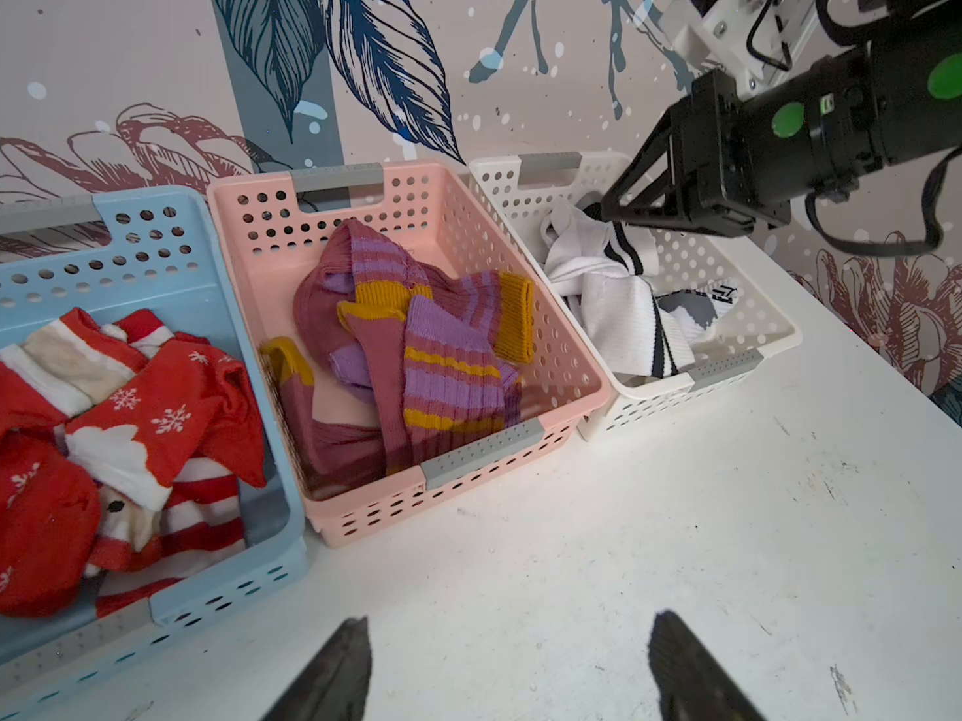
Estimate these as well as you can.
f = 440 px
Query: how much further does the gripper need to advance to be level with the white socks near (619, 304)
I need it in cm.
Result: It's 28.1 centimetres.
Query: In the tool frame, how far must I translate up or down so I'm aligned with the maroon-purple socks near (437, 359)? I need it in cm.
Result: It's 4.9 centimetres down in the gripper's frame.
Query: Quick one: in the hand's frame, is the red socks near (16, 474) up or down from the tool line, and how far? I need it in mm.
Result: Shift 74 millimetres down.
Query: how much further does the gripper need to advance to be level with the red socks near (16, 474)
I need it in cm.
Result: It's 14.6 centimetres.
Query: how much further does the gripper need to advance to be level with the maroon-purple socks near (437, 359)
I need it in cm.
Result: It's 24.6 centimetres.
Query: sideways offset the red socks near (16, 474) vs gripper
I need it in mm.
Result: From here, 288 millimetres to the left.
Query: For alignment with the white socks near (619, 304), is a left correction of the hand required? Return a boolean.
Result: false
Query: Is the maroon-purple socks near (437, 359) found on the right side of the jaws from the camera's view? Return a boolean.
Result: false
